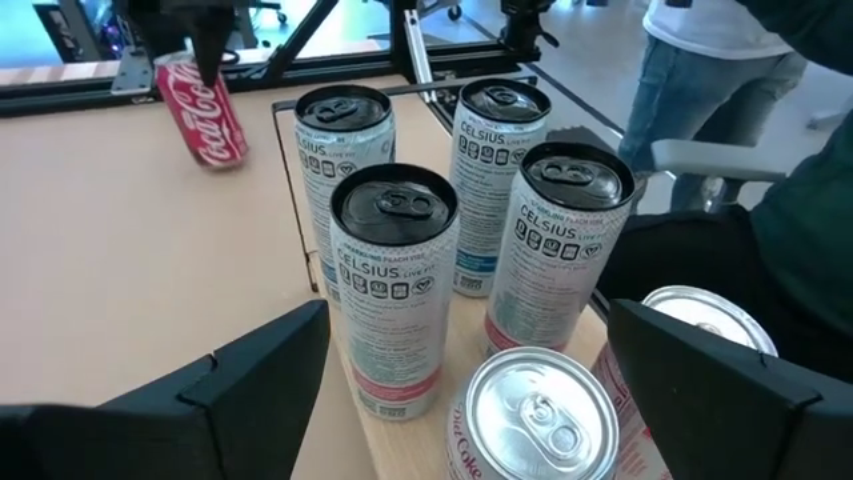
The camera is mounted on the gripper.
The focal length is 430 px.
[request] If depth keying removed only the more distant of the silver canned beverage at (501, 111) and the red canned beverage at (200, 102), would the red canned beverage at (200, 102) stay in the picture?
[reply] no
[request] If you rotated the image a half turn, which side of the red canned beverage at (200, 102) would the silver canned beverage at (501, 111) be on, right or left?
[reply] left
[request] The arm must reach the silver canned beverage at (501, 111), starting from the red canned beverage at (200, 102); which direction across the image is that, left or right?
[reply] right
